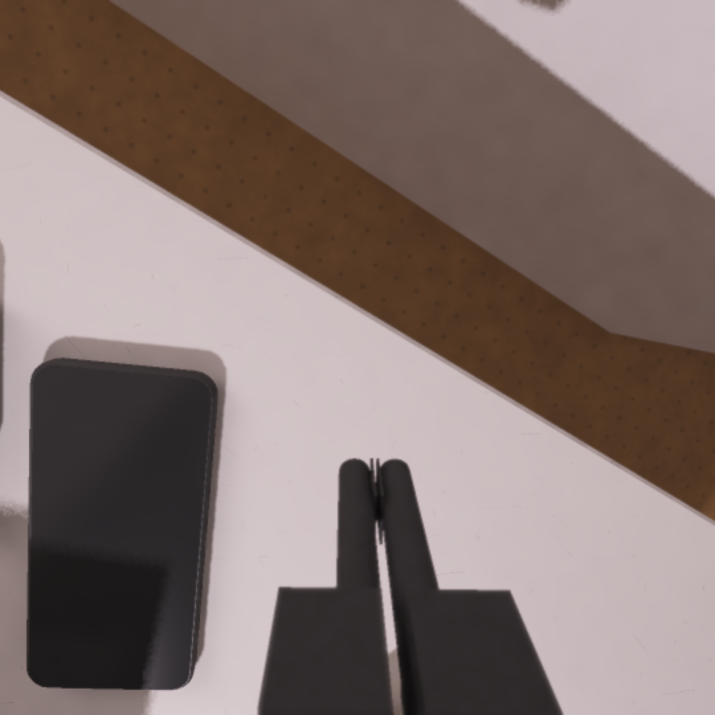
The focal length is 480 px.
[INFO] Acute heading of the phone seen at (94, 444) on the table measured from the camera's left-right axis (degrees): 83 degrees
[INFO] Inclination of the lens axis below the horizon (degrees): 77 degrees
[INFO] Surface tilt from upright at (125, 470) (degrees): 90 degrees
